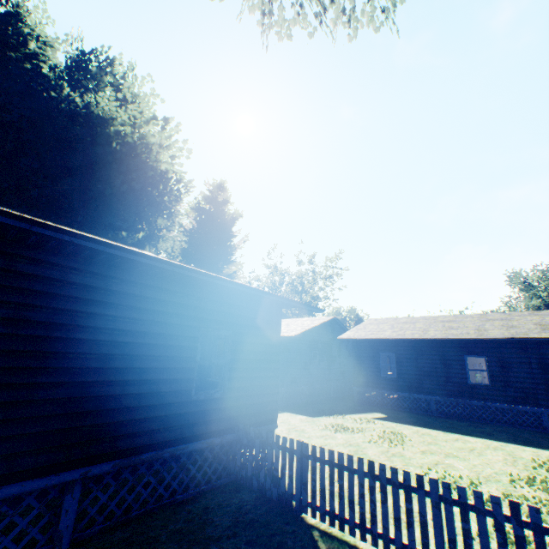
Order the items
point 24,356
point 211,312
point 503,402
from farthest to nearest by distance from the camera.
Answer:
point 503,402 > point 211,312 > point 24,356

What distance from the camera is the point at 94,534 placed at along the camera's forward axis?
14.9 ft

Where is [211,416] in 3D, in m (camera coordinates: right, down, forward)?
(-1.49, 3.35, 6.48)

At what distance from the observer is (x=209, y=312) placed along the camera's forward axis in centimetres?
688

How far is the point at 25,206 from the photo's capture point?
45.4 ft

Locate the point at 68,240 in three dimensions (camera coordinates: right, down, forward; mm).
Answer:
(-2833, -465, 3770)

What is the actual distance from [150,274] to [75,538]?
4.44 meters

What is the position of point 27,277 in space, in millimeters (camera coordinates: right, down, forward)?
(-3882, 47, 4320)

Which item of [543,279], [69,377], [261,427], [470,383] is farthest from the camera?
[543,279]

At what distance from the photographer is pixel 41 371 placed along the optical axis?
14.0 feet

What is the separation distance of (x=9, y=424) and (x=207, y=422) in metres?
3.56

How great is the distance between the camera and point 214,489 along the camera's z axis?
20.5ft

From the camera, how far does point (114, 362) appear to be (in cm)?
508

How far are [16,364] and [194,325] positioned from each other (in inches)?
122

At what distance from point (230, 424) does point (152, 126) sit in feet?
63.0

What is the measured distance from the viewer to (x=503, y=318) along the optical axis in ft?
59.1

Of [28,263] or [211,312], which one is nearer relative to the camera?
[28,263]

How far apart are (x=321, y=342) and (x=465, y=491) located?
20.2 m

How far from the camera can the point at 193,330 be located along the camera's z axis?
21.2 ft

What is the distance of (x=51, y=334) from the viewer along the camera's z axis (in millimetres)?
4434

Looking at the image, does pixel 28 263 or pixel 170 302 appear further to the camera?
pixel 170 302

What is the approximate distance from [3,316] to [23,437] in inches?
70.2

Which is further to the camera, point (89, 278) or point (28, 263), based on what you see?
point (89, 278)
